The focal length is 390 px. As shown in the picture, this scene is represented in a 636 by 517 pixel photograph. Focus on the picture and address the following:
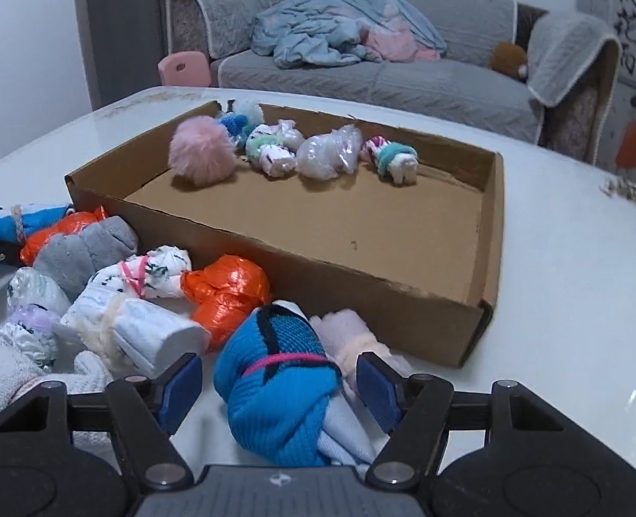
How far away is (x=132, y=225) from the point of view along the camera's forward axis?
0.25m

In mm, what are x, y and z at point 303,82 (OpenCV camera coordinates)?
(-38, -606, 1237)

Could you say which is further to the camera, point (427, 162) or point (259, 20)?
point (259, 20)

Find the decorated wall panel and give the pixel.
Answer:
(627,8)

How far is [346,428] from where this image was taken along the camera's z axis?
133mm

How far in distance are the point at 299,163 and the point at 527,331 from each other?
9.33 inches

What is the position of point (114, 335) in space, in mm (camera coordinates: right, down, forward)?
(-97, 37, 164)

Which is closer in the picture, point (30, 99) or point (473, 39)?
point (30, 99)

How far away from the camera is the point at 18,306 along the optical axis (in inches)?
6.59

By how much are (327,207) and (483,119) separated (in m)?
1.01

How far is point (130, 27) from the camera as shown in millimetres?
1784

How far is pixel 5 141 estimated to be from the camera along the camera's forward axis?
103.1cm

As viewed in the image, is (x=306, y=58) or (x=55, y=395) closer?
(x=55, y=395)

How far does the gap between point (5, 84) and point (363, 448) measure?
156.0cm

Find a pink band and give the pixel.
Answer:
[290,358]

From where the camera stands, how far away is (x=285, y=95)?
24.46 inches

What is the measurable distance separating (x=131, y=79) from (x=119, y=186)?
219.4cm

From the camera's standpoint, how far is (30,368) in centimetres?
13.7

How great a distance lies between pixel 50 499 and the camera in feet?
0.13
